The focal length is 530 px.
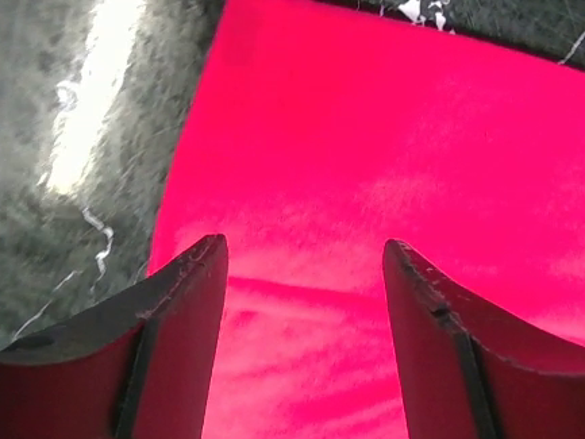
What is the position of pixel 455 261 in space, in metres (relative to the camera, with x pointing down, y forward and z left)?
(0.016, 0.202, -0.063)

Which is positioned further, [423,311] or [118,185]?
[118,185]

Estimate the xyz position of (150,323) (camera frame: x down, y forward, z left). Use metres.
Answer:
(0.017, 0.088, 0.023)

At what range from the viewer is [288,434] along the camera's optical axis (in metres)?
0.25

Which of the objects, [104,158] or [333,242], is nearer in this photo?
[104,158]

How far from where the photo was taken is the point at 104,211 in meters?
0.18

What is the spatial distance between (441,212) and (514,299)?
0.06 meters

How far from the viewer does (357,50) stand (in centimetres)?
15.8

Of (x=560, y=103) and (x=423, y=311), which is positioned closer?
(x=423, y=311)

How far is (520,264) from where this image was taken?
204 millimetres

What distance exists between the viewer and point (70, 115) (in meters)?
0.16

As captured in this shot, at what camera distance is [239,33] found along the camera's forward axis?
0.15m

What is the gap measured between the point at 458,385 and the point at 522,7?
0.13 meters

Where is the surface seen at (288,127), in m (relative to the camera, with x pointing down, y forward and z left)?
(-0.030, 0.169, 0.001)

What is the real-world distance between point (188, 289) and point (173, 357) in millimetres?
14

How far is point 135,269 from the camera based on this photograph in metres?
0.19

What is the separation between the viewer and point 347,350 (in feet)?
0.73

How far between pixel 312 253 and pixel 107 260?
7.4cm

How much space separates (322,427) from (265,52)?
0.562 feet

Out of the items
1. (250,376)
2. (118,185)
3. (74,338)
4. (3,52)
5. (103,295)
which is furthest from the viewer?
(250,376)

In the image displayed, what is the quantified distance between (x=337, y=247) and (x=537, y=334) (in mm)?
114

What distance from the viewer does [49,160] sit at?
0.559 feet

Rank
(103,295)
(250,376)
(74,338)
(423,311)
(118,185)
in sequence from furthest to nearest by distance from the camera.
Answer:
1. (250,376)
2. (103,295)
3. (118,185)
4. (423,311)
5. (74,338)
